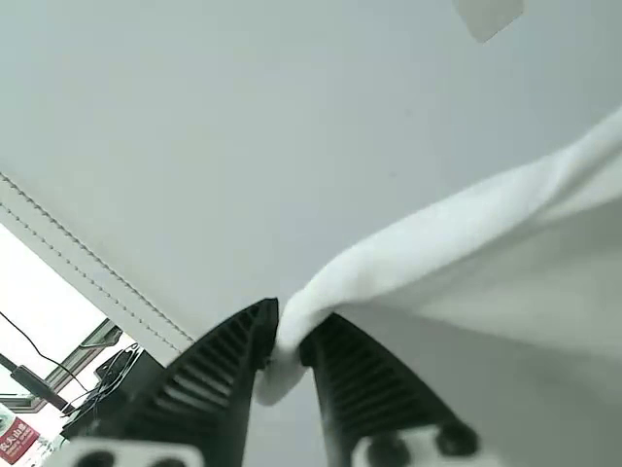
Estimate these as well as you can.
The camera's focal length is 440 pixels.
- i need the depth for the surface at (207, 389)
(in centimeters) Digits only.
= 9.4
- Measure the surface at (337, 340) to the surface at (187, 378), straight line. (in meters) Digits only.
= 0.039
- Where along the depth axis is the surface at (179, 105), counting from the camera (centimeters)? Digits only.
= 37.9
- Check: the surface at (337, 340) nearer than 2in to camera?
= No.
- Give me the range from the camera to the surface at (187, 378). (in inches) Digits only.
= 3.8
